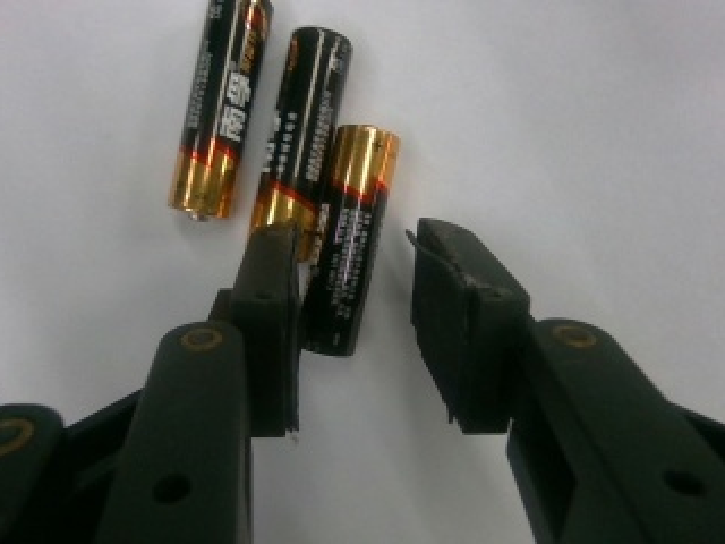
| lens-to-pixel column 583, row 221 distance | 0.120 m |
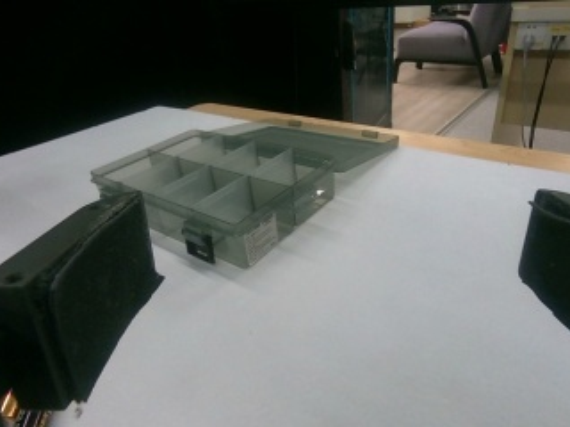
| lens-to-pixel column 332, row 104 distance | 1.601 m |
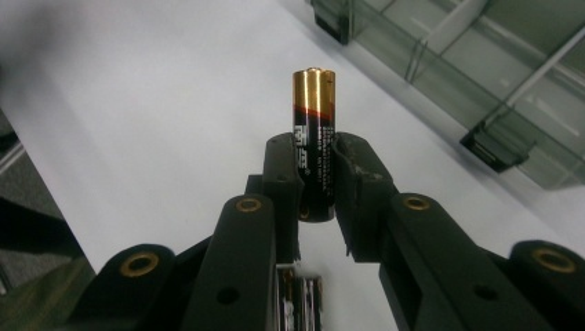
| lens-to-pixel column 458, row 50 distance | 0.184 m |
